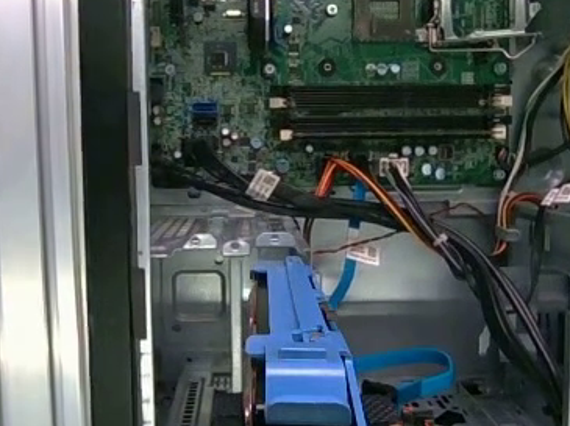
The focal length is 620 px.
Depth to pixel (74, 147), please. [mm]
431 millimetres
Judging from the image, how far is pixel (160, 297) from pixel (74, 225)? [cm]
8.0 centimetres
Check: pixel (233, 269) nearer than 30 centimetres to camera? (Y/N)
N
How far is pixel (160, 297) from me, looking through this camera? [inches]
17.3 inches
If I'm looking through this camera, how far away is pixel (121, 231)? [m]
0.262 metres
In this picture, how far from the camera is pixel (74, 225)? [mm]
437 millimetres
